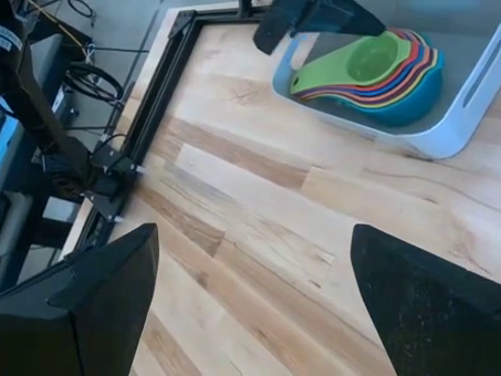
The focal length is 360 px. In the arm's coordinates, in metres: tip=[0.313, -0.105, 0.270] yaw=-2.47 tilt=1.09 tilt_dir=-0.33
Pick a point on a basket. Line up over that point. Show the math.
Basket: pixel (479, 83)
Going straight down, the gripper lands at: (489, 317)
Offset right in the picture ≈ 0.055 m (measured in the arm's xy plane; from this camera angle, the point appears left of the landing spot)
Offset up in the picture ≈ 0.164 m
Picture right, in the arm's axes = (cos(yaw), sin(yaw)) = (cos(-2.47), sin(-2.47)) = (-0.783, -0.622)
Picture up, in the arm's axes = (-sin(yaw), cos(yaw)) = (0.622, -0.783)
Move = offset right × picture right + offset up × picture up = 0.055 × (-0.783, -0.622) + 0.164 × (0.622, -0.783) = (0.059, -0.163) m
Goal = tip + move = (0.313, -0.105) + (0.059, -0.163) = (0.372, -0.268) m
Length of the move = √(0.059² + (-0.163)²) = 0.173 m
Lined up before moving (within 0.02 m)? 0.173 ≥ 0.02, so no
